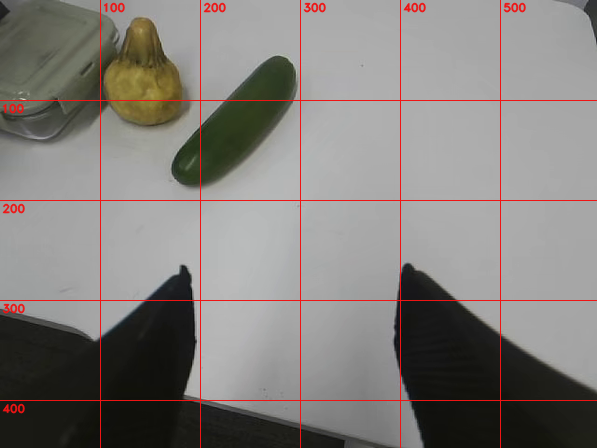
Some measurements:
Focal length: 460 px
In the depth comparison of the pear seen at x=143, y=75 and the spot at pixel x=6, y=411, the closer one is the spot at pixel x=6, y=411.
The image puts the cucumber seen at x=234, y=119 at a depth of 0.407 metres.
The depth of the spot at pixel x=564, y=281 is 0.392 metres.
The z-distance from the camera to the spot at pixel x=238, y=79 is 0.494 metres.
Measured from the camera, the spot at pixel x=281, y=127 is 0.462 metres away.
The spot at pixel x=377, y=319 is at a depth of 0.358 metres.
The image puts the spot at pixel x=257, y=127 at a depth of 0.423 metres.
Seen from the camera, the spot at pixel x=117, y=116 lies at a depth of 0.448 metres.
